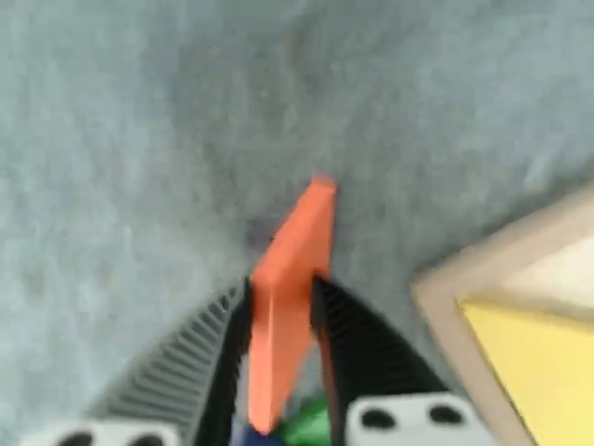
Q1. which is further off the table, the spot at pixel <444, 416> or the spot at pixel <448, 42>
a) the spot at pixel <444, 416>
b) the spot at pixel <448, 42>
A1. a) the spot at pixel <444, 416>

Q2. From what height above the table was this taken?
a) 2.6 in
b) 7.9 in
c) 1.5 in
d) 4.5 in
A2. d) 4.5 in

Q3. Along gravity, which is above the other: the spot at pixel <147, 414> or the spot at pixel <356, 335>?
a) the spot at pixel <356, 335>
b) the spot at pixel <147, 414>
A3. b) the spot at pixel <147, 414>

